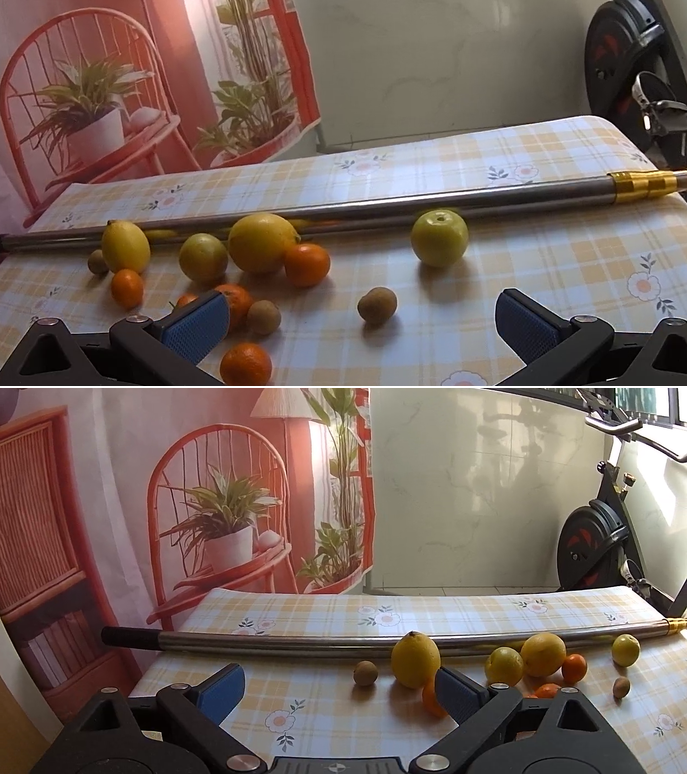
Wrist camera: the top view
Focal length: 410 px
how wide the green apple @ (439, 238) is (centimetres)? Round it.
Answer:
Just about 5 cm.
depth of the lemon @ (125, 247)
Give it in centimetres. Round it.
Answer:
Roughly 36 cm from the viewpoint.
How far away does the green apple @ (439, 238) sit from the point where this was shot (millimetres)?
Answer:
I'd say 313 mm.
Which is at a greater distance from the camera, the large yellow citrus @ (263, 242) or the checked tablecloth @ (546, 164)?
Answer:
My answer is the checked tablecloth.
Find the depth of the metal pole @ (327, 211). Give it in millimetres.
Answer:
Roughly 380 mm from the viewpoint.
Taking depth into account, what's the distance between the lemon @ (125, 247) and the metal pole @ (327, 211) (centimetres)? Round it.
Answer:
I'd say 21 cm.
